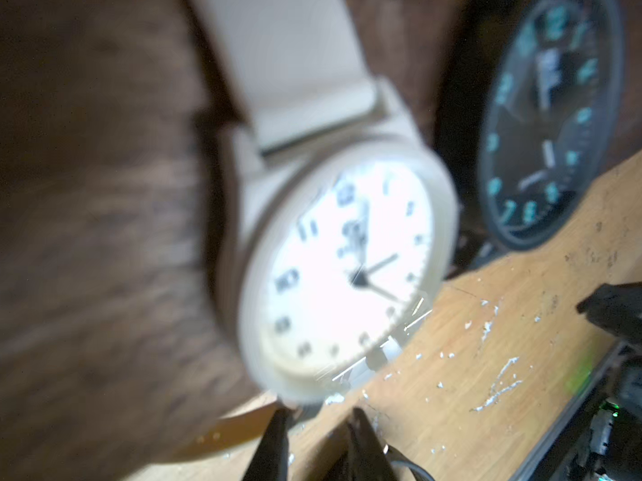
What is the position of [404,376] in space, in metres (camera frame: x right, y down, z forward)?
(0.045, 0.070, 0.166)

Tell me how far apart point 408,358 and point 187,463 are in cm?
11.4

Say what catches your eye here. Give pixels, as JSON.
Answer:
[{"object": "white watch", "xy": [337, 278]}]

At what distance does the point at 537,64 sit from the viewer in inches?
2.01

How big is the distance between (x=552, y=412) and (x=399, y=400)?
0.185 meters

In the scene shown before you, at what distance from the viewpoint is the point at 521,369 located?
0.225 metres

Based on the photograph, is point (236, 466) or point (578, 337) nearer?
point (236, 466)

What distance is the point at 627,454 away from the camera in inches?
9.97

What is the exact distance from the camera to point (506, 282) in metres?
0.209

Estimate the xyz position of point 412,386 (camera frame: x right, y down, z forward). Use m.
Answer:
(0.051, 0.077, 0.169)

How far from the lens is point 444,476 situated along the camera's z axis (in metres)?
0.190

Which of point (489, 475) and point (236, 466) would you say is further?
point (489, 475)

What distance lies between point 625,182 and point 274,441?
0.386 metres

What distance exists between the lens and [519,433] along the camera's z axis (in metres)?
0.232

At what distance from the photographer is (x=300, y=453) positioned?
0.444 ft

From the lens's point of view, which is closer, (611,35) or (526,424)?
(611,35)

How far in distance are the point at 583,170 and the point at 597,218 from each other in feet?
0.931

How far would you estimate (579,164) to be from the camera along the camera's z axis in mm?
61
